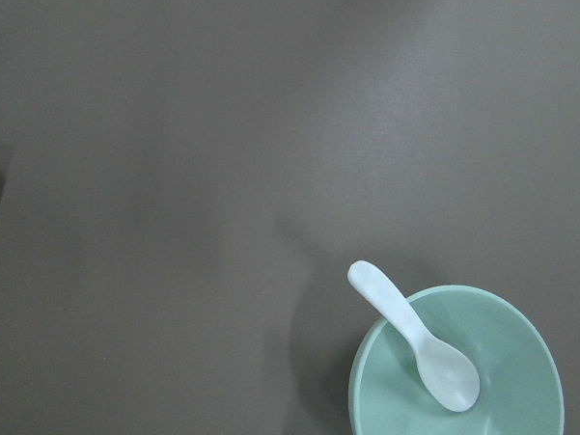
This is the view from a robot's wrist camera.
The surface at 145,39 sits 326 mm from the camera.
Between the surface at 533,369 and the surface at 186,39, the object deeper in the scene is the surface at 186,39.
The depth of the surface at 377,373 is 287 mm.
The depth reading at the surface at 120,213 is 293 mm.
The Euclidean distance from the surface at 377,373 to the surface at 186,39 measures 271 mm.
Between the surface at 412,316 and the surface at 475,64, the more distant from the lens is the surface at 475,64.
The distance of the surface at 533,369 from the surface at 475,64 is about 253 mm.
